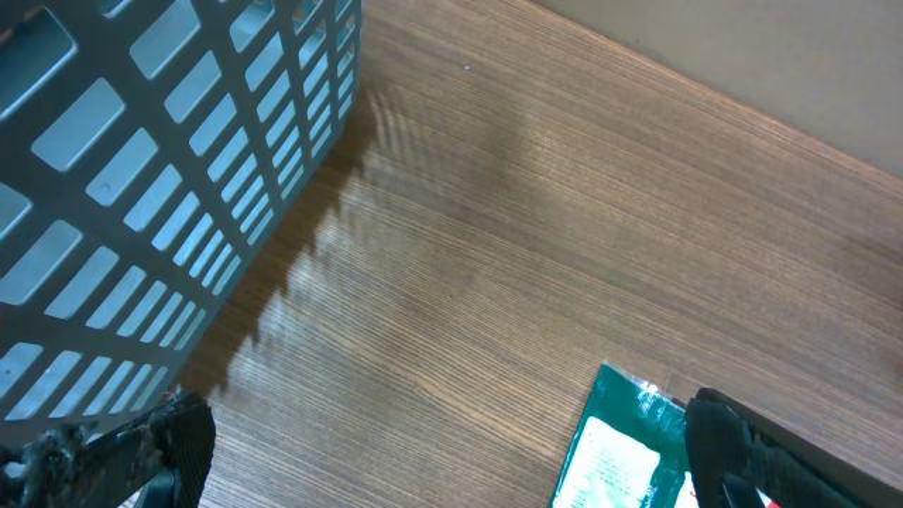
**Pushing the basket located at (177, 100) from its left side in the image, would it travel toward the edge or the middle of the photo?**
the middle

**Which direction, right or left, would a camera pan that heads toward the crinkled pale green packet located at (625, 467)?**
right

